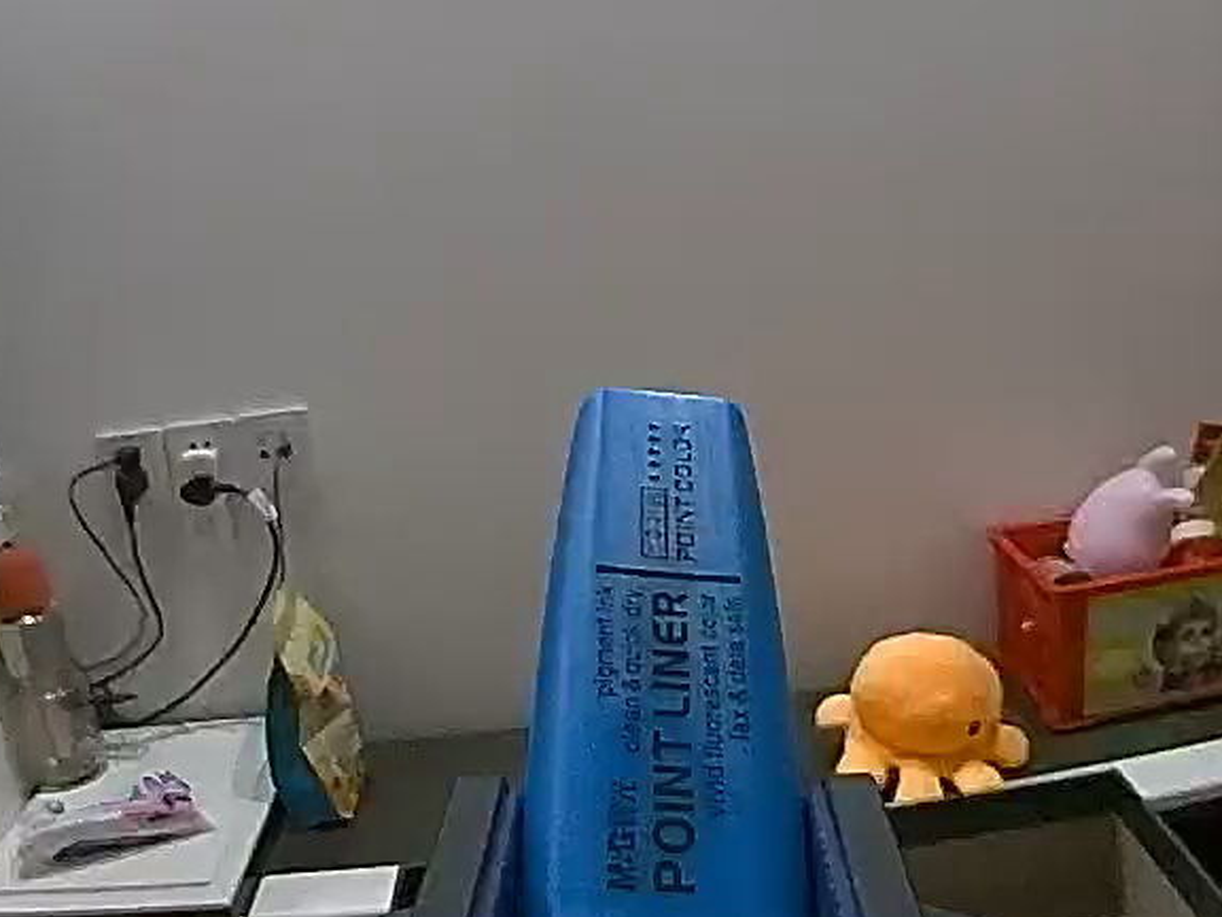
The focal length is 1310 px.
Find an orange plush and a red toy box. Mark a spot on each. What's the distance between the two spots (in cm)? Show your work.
Orange plush: at (921, 701), depth ≈ 114.6 cm
Red toy box: at (1108, 620), depth ≈ 122.9 cm
Gap in the image plane ≈ 21.7 cm
Depth gap = 122.9 − 114.6 = 8.3 cm
Total distance = √(gap in the image plane² + depth gap²) = √(21.7² + 8.3²) = 23.2 cm
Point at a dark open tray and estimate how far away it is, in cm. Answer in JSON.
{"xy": [1206, 905], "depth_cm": 38.4}
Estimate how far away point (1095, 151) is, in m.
1.336
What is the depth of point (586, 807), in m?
0.111
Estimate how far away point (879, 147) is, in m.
1.320
